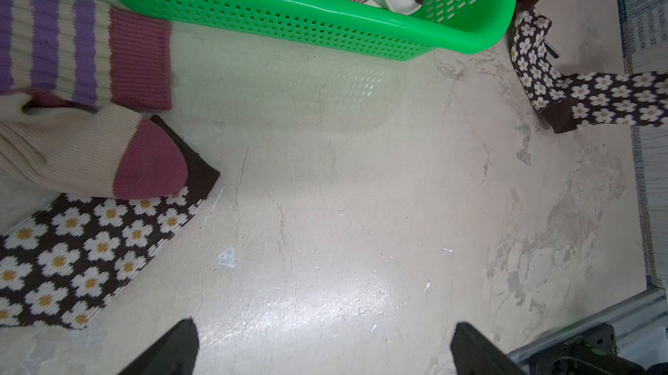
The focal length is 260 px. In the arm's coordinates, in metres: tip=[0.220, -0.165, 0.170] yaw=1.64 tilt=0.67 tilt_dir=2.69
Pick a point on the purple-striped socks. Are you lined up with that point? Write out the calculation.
Purple-striped socks: pixel (46, 44)
Where the gripper would land if lowered straight down: (272, 265)
Gap right in the image ≈ -0.161 m
Gap up in the image ≈ 0.154 m
Image right, in the arm's axes = (cos(yaw), sin(yaw)) = (cos(1.64), sin(1.64)) = (-0.069, 0.998)
Image up, in the arm's axes = (-sin(yaw), cos(yaw)) = (-0.998, -0.069)
Move = gap right × image right + gap up × image up = -0.161 × (-0.069, 0.998) + 0.154 × (-0.998, -0.069) = (-0.143, -0.171) m
Goal = tip + move = (0.220, -0.165) + (-0.143, -0.171) = (0.077, -0.336) m
Distance to move = √((-0.143)² + (-0.171)²) = 0.223 m
Lined up (within 0.02 m)? 0.223 ≥ 0.02, so no
